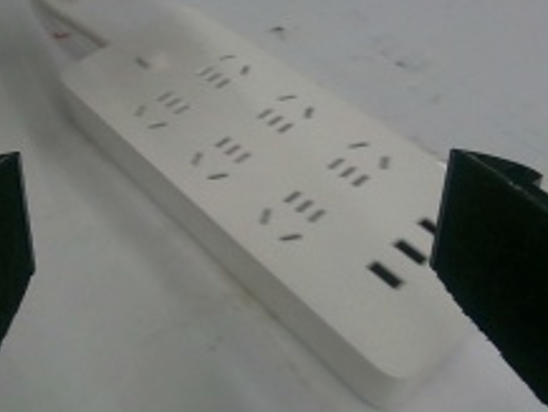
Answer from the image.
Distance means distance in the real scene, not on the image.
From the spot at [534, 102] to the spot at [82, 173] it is 231 millimeters.
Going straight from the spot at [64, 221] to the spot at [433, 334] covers 164 millimeters.
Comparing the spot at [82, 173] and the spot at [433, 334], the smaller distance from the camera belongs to the spot at [433, 334].
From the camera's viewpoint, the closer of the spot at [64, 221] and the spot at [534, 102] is the spot at [64, 221].
